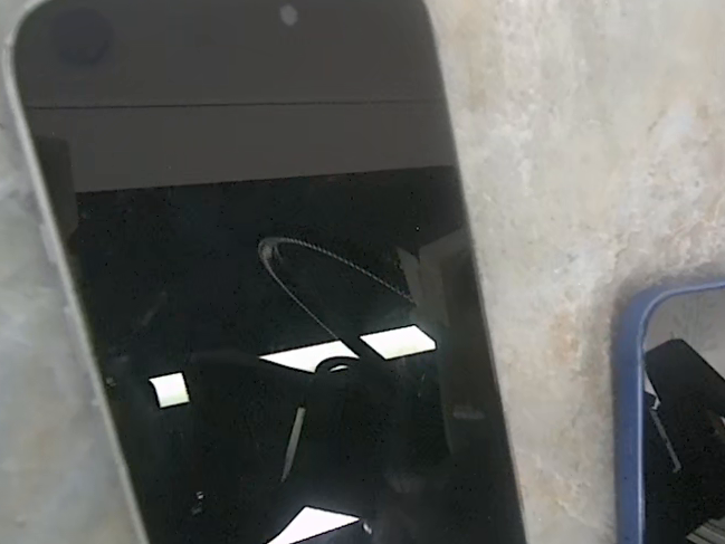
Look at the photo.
> Can you tell how far the spot at pixel [372, 483] is from the camera in inches? Use a full sentence.
The estimated depth of the spot at pixel [372, 483] from the camera is 5.5 in.
> Can you tell how far the spot at pixel [581, 134] is from the camera in inches? Use a full sentence.
The estimated depth of the spot at pixel [581, 134] from the camera is 6.6 in.
> Can you tell how far the spot at pixel [228, 429] is from the camera in inches? Use a full sentence.
The estimated depth of the spot at pixel [228, 429] from the camera is 5.1 in.
> Can you tell how far the spot at pixel [442, 125] is from the camera in inches? Use a full sentence.
The estimated depth of the spot at pixel [442, 125] from the camera is 5.5 in.
> Can you tell how far the spot at pixel [54, 341] is from the camera in inches? Use a full sentence.
The estimated depth of the spot at pixel [54, 341] from the camera is 5.0 in.
> Can you tell how far the spot at pixel [509, 389] is from the camera in inches? Use a full sentence.
The estimated depth of the spot at pixel [509, 389] from the camera is 6.5 in.
